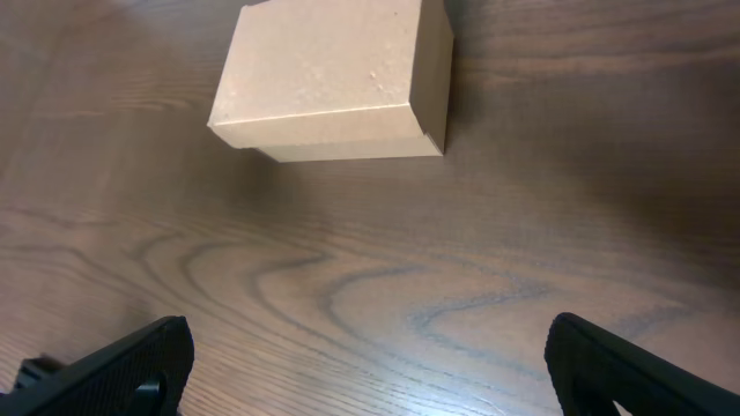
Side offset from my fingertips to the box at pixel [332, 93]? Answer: I'd say 2.8 cm to the left.
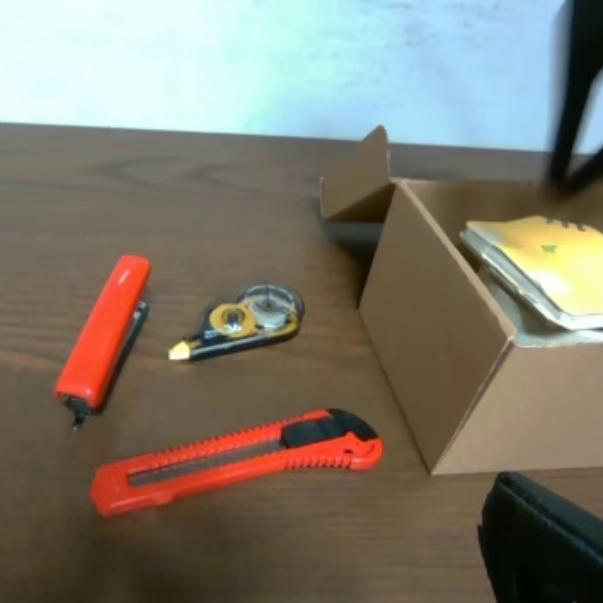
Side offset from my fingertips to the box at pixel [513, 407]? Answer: I'd say 13.3 cm to the right.
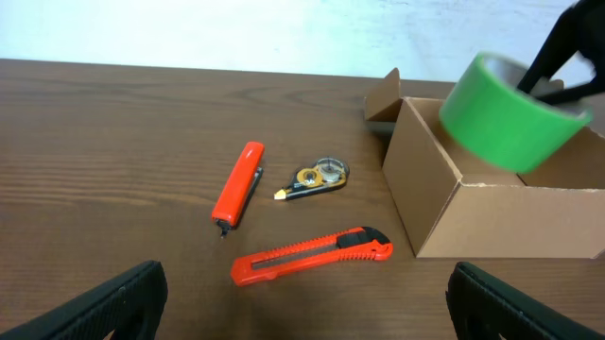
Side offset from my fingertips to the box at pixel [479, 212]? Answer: I'd say 13.9 cm to the right.
